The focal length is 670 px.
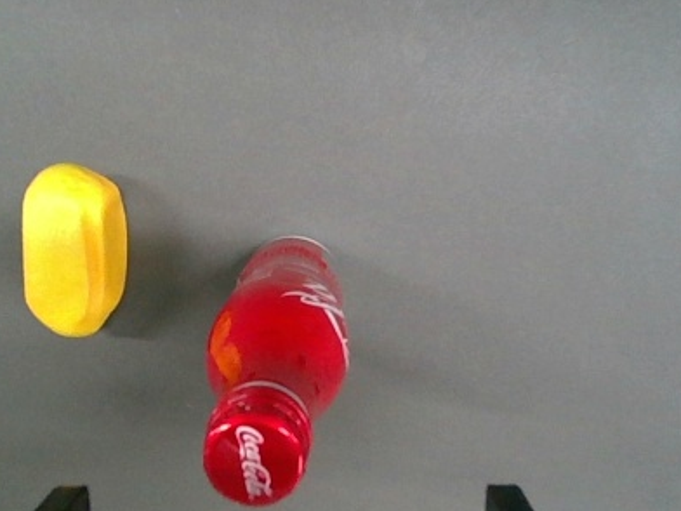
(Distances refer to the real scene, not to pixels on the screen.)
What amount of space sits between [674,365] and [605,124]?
134 mm

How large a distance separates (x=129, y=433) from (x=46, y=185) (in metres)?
0.142

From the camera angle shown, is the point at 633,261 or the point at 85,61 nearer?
the point at 85,61

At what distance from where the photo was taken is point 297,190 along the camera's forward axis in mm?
330

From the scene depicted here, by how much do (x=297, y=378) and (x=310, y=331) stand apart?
0.088 ft

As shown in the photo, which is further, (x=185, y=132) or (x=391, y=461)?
(x=391, y=461)

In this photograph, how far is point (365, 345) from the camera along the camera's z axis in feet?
1.139

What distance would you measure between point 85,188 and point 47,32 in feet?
0.269

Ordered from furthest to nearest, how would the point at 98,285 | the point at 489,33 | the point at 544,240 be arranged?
1. the point at 544,240
2. the point at 489,33
3. the point at 98,285

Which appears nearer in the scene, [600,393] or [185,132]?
[185,132]

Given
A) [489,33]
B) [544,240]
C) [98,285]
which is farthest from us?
[544,240]

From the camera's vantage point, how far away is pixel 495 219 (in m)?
0.337

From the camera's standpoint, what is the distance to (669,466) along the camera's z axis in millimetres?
369

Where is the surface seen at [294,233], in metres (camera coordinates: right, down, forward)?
(-0.023, -0.011, 0.333)

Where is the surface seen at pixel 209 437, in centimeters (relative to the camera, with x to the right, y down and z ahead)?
(-3.3, 4.5, 16.4)

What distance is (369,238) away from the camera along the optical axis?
0.336 m

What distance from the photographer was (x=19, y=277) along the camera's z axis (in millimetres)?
333

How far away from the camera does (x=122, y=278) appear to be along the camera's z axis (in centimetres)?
32.0

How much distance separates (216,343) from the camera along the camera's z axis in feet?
0.733

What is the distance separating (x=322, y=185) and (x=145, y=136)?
0.291ft

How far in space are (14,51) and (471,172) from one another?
226mm

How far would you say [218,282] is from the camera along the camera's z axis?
33.7 cm

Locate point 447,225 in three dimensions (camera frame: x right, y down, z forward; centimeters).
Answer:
(5.3, -1.5, 33.6)
